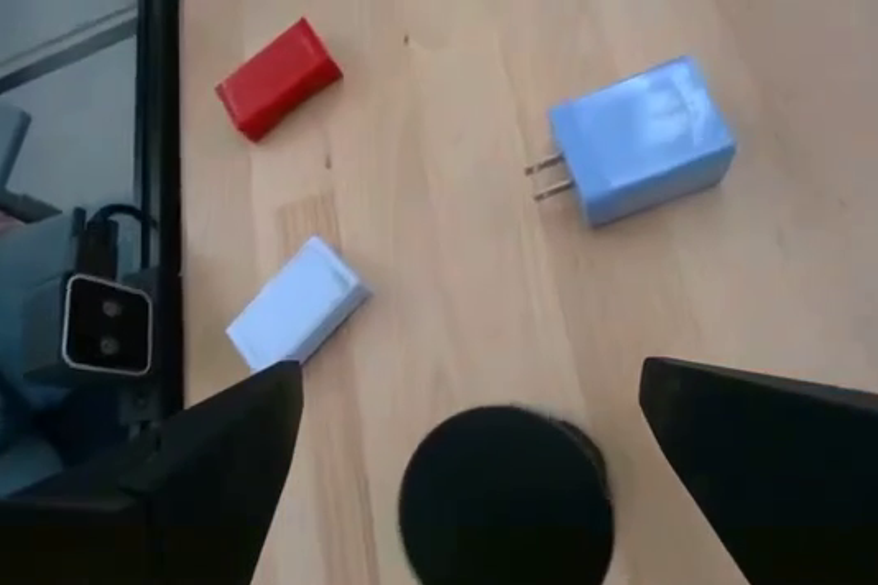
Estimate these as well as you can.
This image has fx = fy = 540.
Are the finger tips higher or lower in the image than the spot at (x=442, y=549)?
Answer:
Higher.
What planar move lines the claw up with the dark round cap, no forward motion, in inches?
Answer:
0.2 inches right, 1.1 inches down.
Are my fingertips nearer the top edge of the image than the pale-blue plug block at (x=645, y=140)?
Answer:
No.
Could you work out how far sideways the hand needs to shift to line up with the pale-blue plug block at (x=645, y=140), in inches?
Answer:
2.7 inches right.
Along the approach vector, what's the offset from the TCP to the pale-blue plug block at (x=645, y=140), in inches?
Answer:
4.3 inches.
